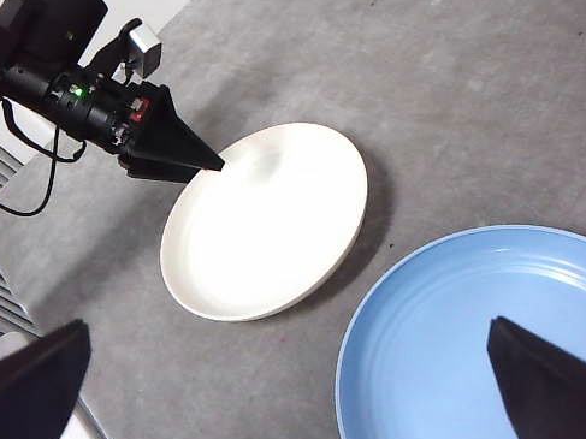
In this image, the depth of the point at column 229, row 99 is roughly 62.9 cm.
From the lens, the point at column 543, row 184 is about 38.8 cm away.
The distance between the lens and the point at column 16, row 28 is 38.9 cm.
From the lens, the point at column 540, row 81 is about 44.0 cm away.
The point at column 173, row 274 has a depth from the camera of 46.8 cm.
